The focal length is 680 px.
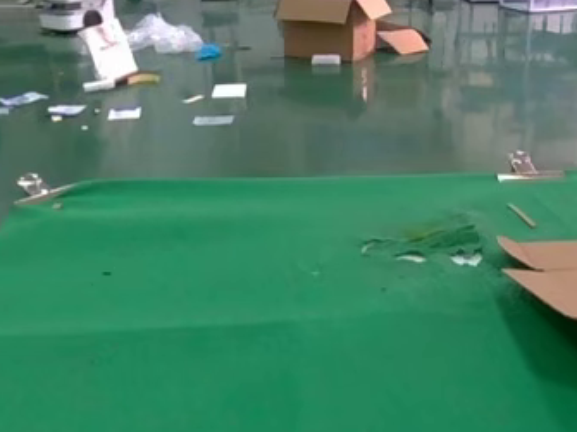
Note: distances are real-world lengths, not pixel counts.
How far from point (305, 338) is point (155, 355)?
107 millimetres

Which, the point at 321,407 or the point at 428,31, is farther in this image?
the point at 428,31

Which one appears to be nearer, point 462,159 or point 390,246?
point 390,246

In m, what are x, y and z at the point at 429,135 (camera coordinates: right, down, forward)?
(0.596, -0.340, 2.843)

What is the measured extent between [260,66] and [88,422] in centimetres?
356.4

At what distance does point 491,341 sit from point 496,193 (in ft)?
0.917

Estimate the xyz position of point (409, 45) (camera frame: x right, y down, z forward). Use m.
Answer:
(0.701, -0.989, 3.925)

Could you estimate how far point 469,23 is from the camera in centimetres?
455.6

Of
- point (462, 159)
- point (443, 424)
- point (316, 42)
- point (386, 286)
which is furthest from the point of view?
point (316, 42)

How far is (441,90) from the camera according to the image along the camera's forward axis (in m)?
3.380

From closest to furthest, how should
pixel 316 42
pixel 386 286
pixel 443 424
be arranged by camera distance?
pixel 443 424 → pixel 386 286 → pixel 316 42

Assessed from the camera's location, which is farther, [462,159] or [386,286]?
[462,159]

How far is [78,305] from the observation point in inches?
21.44

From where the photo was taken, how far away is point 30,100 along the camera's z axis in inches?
133.00

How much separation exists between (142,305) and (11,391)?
4.80 inches

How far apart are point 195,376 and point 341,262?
188 mm

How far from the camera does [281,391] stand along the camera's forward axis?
439mm

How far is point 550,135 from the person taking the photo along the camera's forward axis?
110.74 inches

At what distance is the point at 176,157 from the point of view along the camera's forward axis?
8.986 ft

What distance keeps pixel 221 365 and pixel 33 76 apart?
366.9cm

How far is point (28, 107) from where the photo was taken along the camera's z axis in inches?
129.31

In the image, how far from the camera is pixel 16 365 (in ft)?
1.560

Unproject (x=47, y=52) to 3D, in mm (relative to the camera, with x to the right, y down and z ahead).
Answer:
(-1498, -1017, 4250)
